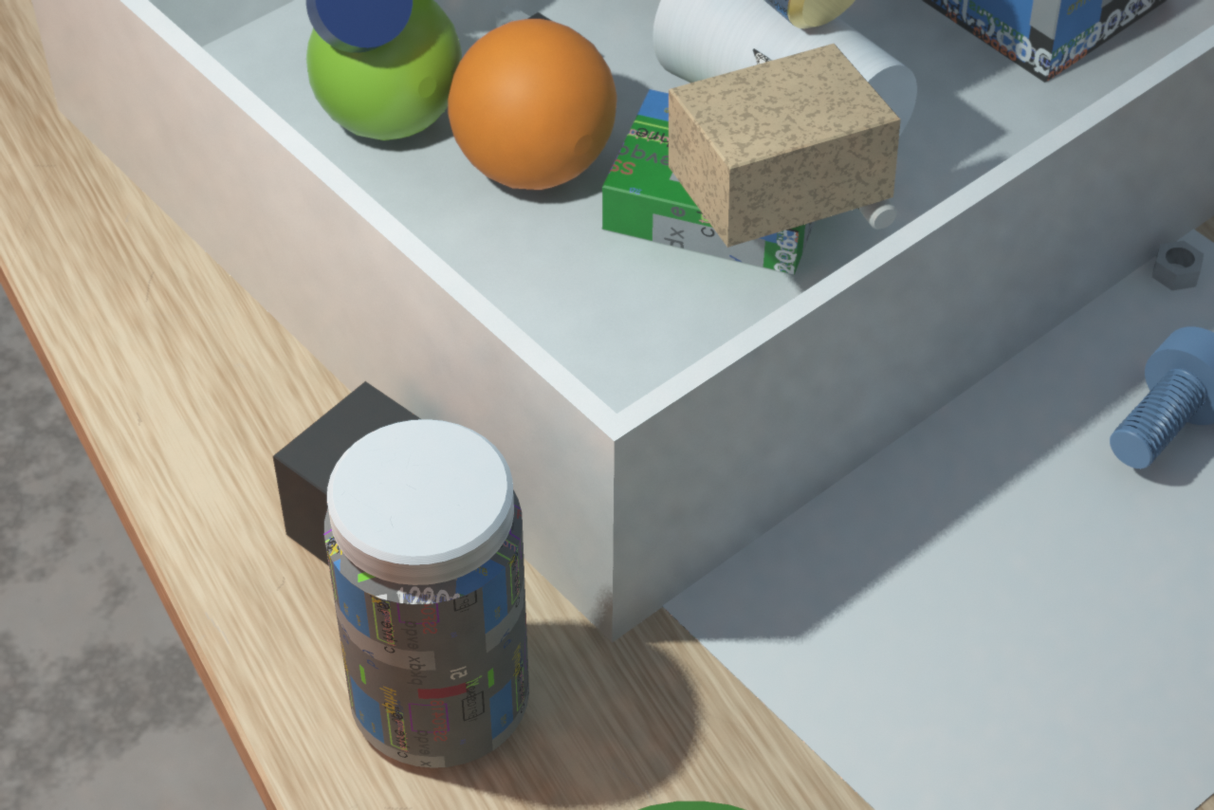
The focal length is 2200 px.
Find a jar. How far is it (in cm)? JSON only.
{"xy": [429, 591], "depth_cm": 72.2}
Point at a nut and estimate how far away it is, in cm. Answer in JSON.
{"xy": [1179, 257], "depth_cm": 97.1}
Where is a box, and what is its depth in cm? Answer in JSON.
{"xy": [782, 143], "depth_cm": 84.8}
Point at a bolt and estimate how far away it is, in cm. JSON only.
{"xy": [1169, 396], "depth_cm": 88.6}
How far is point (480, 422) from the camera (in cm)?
83.4
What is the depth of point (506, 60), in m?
0.949
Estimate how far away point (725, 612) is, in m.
0.850
